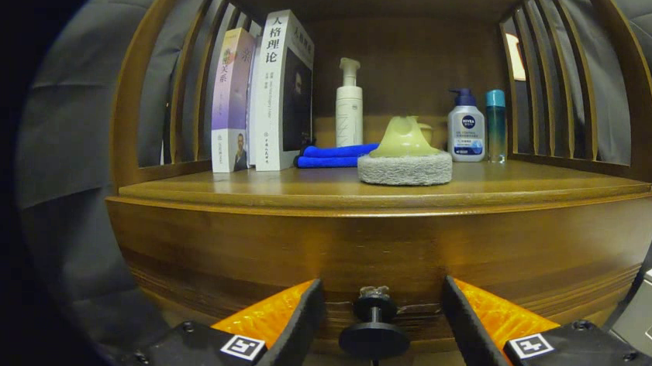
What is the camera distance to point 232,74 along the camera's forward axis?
304mm

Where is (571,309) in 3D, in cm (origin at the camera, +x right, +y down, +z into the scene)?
(19.7, 13.0, 11.0)

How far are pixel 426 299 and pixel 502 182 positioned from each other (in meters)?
0.117

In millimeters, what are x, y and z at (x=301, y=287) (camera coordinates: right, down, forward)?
(-18, 70, 139)

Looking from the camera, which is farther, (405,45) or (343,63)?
(405,45)

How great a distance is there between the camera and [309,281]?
14.9cm

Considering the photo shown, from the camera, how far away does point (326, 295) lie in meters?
0.152

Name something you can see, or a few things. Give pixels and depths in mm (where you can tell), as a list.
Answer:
- knob (374,323)
- counter (543,190): 117 mm

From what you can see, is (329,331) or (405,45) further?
(405,45)

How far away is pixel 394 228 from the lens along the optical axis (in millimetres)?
135

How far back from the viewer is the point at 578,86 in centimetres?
18.3

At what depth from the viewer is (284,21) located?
29.1 cm

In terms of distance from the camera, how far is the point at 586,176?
0.158 metres

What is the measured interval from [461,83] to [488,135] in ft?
0.499

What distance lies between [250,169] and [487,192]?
29.8 cm

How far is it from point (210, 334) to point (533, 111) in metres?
0.496

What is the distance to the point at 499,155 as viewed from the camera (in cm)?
35.4

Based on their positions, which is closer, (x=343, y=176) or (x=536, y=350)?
(x=536, y=350)
